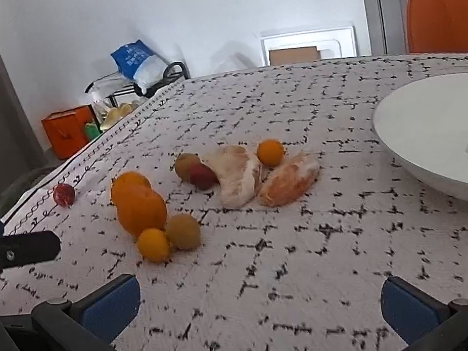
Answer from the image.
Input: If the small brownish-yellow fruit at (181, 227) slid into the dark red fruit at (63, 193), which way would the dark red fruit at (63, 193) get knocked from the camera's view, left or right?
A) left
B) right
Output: A
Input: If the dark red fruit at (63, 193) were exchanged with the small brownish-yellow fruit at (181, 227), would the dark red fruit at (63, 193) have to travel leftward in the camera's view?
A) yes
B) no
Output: B
